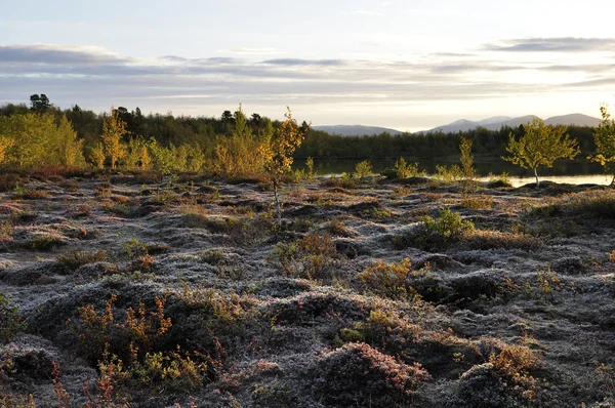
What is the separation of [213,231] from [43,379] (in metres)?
9.17

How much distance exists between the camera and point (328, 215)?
17703 millimetres

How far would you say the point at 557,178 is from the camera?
42750 millimetres

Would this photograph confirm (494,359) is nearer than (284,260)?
Yes

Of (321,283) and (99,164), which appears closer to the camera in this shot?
(321,283)

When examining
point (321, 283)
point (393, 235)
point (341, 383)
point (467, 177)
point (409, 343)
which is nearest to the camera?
point (341, 383)

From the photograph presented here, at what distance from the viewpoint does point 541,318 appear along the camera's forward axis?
7254 millimetres

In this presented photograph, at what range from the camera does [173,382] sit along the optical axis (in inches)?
224

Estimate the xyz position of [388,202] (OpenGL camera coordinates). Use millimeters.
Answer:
(3765, 71, -21859)

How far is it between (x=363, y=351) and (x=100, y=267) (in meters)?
6.84

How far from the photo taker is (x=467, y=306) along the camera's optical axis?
8.08 meters

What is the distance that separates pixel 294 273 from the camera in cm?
977

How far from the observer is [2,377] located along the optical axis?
581cm

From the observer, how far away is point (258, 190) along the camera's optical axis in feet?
95.1

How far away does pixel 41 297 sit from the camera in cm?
876

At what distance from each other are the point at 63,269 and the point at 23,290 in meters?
1.40

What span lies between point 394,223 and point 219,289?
28.2 ft

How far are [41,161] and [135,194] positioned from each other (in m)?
20.9

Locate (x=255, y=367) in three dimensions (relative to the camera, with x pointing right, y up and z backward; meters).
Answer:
(-0.65, -2.06, -5.97)

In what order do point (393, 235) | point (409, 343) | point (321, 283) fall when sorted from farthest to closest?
point (393, 235), point (321, 283), point (409, 343)

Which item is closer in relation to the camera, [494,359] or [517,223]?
[494,359]

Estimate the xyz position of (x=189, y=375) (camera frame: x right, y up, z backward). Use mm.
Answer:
(-1451, -2104, -5797)

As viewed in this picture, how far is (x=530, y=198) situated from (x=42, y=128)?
1545 inches
